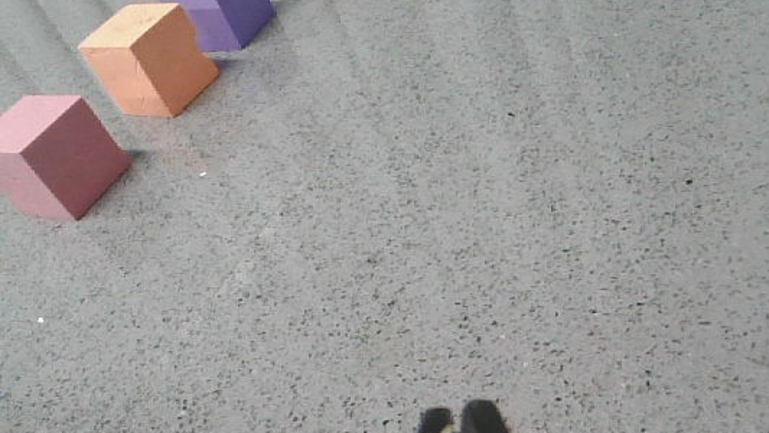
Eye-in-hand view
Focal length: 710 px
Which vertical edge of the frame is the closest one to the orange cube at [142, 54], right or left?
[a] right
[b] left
[b] left
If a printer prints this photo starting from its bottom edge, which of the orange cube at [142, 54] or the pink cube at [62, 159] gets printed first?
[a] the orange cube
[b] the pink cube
[b] the pink cube
